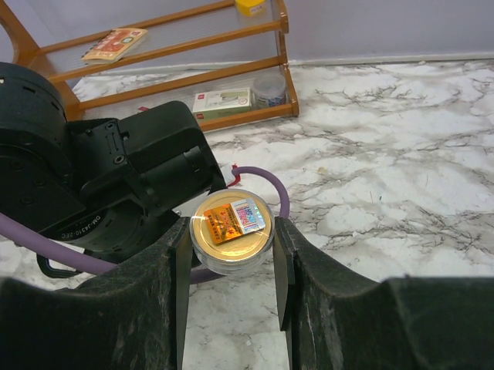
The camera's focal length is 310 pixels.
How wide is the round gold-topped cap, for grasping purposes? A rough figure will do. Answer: 4 cm
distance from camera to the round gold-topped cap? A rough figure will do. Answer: 13 cm
